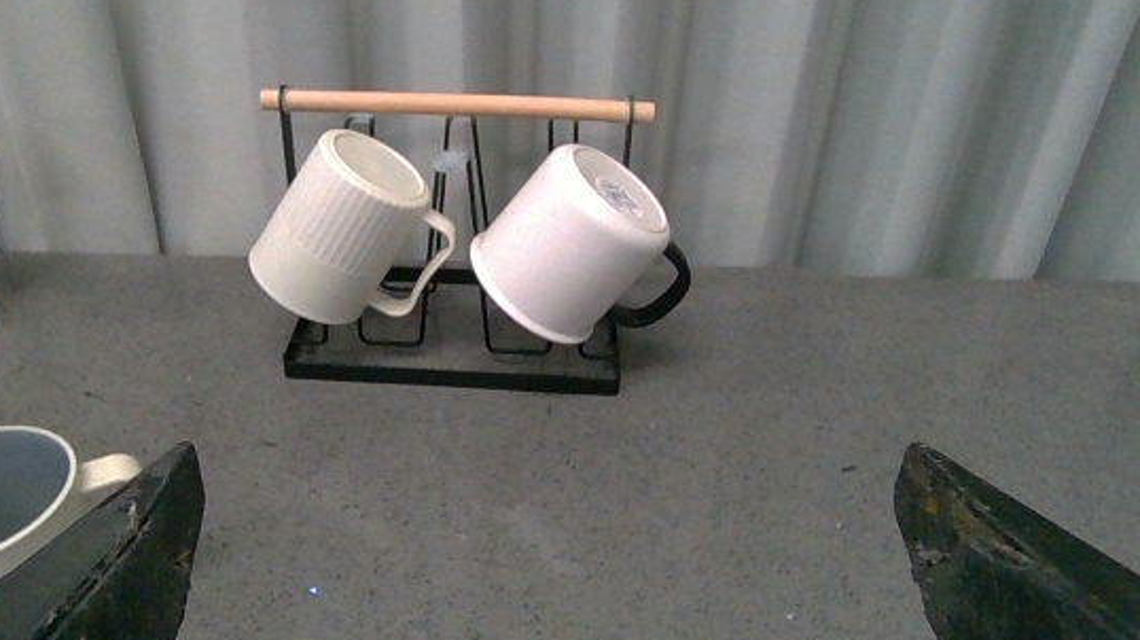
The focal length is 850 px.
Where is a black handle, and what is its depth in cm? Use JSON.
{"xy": [628, 316], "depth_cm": 53.9}
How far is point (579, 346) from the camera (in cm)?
58.7
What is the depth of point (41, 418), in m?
0.535
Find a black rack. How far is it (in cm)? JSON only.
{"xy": [454, 340], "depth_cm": 60.1}
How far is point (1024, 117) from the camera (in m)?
0.647
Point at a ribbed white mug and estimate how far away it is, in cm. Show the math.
Position in the image: (357, 202)
Opposite edges: (304, 317), (407, 162)
Span in the image = √((407 − 304)² + (317 − 162)²) = 186 px
Actual span ≈ 11.6 cm
Depth = focal length × actual span / span in the image = 850 × 11.6 / 186 = 53.0 cm
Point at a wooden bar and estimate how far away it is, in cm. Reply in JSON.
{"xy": [299, 100], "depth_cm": 54.7}
